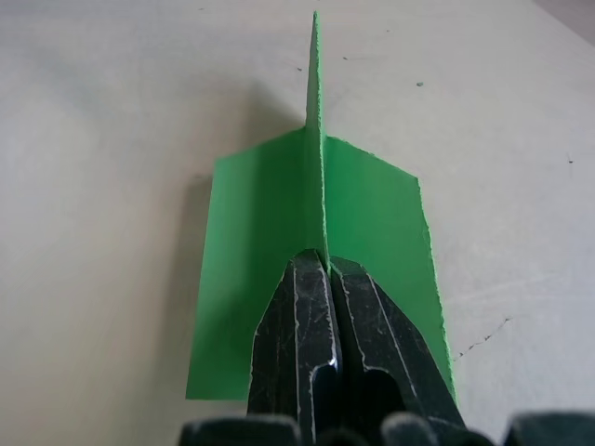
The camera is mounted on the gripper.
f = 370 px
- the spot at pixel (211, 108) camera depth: 17 centimeters
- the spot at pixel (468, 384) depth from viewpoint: 11 centimeters
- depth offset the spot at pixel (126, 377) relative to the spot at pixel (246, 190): -3 centimeters
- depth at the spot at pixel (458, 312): 13 centimeters
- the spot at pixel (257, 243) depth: 12 centimeters
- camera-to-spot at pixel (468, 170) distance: 17 centimeters
